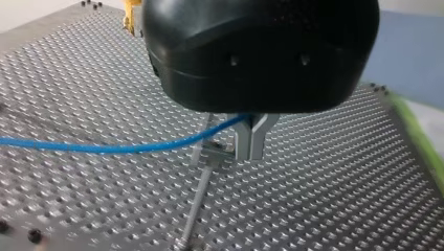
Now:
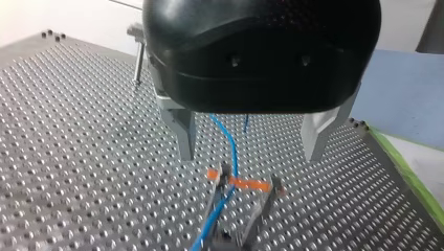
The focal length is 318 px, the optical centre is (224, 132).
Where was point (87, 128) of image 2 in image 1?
[120, 83]
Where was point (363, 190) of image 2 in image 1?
[370, 148]
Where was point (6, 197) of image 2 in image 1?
[56, 133]
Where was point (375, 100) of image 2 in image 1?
[404, 69]
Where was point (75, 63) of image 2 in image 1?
[111, 28]
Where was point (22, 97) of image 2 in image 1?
[66, 57]
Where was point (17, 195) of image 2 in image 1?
[64, 131]
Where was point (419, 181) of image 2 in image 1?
[431, 144]
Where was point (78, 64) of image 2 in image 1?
[113, 29]
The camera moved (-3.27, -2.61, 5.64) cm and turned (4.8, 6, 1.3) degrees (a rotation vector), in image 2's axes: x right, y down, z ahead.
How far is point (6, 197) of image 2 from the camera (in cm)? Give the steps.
In image 1: (56, 133)
Lens distortion: small
Without the rotation = (56, 133) rotated by (-4.8, -6, -1.3) degrees = (10, 165)
Disparity in y = 165 - 197 = -32 px
Pixels from centre = 165 - 132 = 33 px
Depth = (focal length * move down - pixels from centre * move ahead) / disparity = (318 * (-2.61) - 33 * 5.64) / (-32) = (-829.98 - 186.12) / (-32) = -1016.1 / (-32) = 31.8 cm
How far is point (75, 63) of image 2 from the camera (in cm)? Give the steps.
In image 1: (111, 28)
Lens distortion: small
Without the rotation = (111, 28) rotated by (-4.8, -6, -1.3) degrees = (73, 56)
Disparity in y = 56 - 63 = -7 px, too small to triangulate
Estimated depth ~ 64.5 cm
